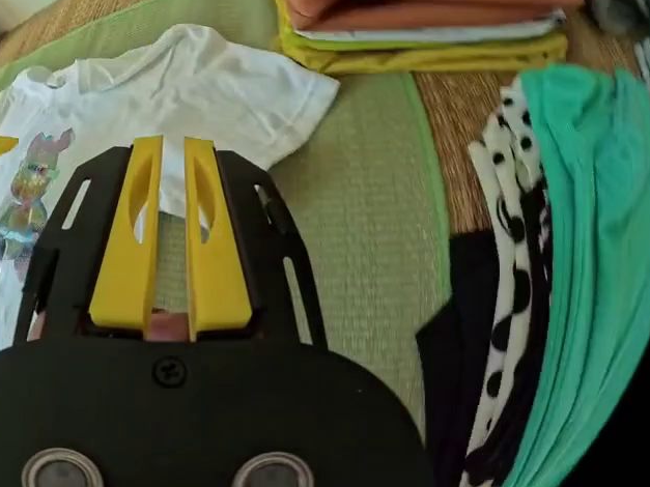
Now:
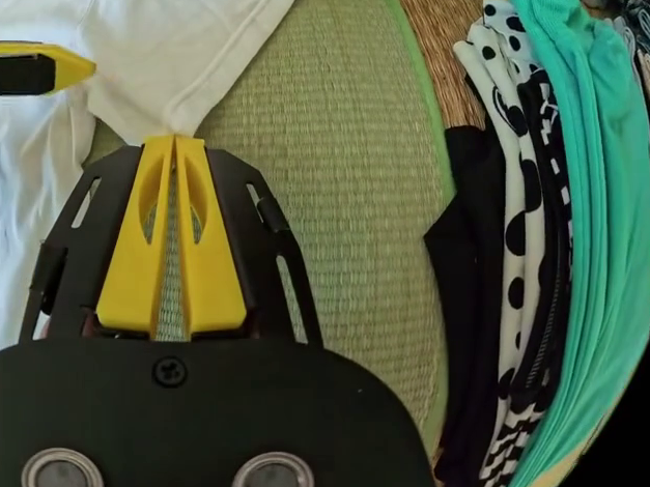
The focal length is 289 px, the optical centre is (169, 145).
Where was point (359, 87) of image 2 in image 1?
[374, 199]
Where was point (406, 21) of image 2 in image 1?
[426, 122]
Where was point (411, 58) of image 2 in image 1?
[428, 164]
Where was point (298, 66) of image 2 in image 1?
[322, 181]
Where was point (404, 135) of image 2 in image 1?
[412, 243]
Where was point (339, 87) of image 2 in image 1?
[356, 200]
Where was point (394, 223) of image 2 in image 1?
[392, 322]
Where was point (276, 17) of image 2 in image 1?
[306, 131]
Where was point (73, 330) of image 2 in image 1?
on the gripper
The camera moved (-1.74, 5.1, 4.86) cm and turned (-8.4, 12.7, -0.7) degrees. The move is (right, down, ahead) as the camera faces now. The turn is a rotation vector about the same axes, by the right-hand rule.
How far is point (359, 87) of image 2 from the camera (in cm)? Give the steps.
Match in image 1: (374, 199)
Lens distortion: too large to triangulate
Depth by eye ≈ 16.5 cm
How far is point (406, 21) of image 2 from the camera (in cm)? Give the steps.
Match in image 1: (426, 122)
Lens distortion: too large to triangulate
Depth by eye ≈ 16.8 cm
